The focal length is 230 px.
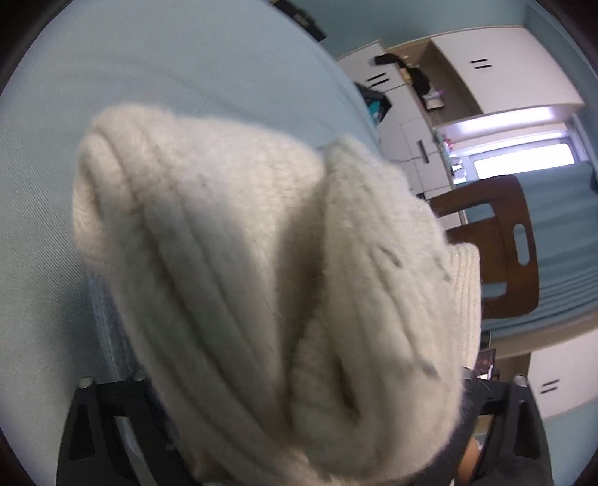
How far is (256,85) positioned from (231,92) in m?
0.05

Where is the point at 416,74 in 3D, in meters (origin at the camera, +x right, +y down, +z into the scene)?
(0.828, -1.327, 1.120)

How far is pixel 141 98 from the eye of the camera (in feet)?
0.30

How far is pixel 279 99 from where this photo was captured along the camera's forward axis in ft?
0.72

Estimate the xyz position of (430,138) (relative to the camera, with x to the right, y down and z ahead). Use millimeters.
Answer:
(788, -731, 1122)

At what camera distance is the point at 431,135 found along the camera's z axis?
1.11 meters

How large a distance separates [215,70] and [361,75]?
151.1 cm

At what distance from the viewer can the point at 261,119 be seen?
187 mm

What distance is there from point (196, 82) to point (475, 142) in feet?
8.58

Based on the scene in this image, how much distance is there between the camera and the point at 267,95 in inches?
7.94

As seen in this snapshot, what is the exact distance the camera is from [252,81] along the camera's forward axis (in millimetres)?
183

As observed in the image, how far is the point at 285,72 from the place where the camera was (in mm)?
242

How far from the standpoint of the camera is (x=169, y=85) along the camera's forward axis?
0.11m

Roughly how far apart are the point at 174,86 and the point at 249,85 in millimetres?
92

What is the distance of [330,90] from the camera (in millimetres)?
371

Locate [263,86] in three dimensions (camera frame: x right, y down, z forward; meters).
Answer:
(-0.043, -0.185, 0.197)
